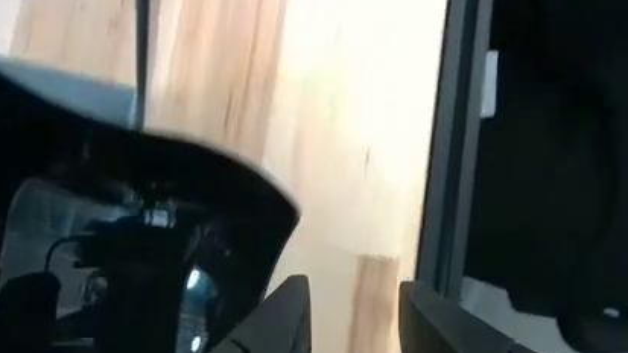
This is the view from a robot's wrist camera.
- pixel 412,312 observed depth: 9.2 cm
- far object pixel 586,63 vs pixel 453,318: pixel 586,63
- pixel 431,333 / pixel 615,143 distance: 49.8 cm
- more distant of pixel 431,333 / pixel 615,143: pixel 615,143
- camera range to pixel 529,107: 54.3 cm
